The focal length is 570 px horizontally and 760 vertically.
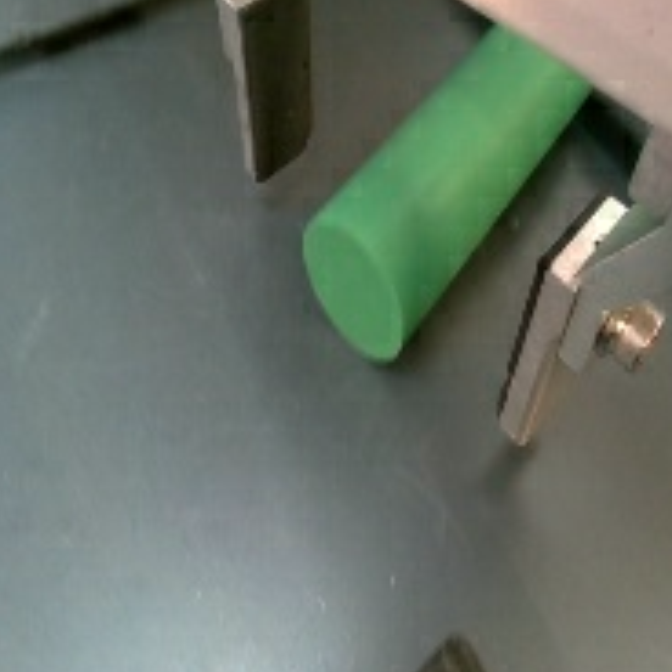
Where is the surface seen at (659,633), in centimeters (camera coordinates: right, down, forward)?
(7.0, 4.8, 11.9)

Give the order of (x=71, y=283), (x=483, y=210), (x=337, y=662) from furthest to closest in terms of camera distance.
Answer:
(x=71, y=283) → (x=483, y=210) → (x=337, y=662)

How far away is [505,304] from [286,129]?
0.244 feet

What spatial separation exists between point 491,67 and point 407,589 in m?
0.109

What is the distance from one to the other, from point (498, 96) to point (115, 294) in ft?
0.375

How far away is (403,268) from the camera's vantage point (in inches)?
5.10

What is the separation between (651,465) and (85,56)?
0.211 m

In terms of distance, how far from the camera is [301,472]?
13.8 centimetres

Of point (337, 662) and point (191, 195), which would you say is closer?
point (337, 662)

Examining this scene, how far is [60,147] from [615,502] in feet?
0.606

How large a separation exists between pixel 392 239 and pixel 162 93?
0.114 m

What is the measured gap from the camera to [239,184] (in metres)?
0.183

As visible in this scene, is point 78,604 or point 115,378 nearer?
point 78,604

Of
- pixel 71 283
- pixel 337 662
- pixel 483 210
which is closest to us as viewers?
pixel 337 662

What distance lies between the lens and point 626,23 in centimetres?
6.4

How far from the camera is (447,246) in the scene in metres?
0.138

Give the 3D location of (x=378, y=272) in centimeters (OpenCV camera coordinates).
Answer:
(0.9, -1.1, 12.8)

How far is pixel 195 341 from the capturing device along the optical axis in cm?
15.6

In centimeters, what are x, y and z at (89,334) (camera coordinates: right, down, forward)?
(-6.7, 0.0, 15.8)

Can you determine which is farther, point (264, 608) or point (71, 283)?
point (71, 283)

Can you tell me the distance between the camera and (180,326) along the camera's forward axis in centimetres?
15.9

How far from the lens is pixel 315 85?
0.205 meters

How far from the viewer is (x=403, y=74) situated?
0.207m
